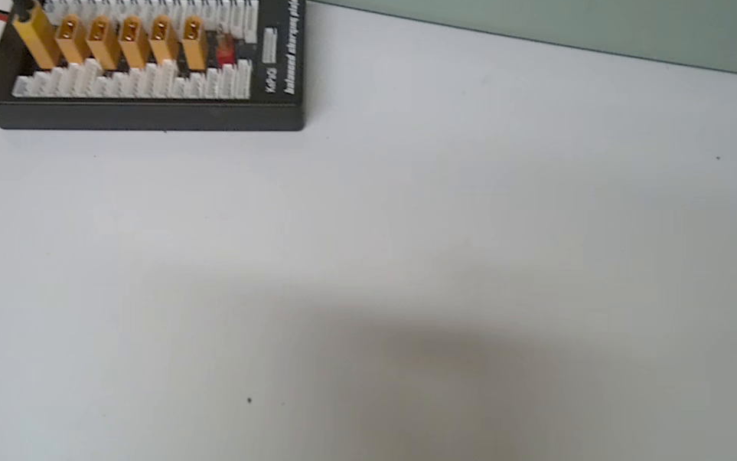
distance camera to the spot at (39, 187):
20.9 cm
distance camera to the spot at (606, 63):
26.6 cm
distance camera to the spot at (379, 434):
18.6 cm
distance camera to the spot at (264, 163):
22.7 cm
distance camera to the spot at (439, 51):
26.0 cm
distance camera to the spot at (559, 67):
26.3 cm
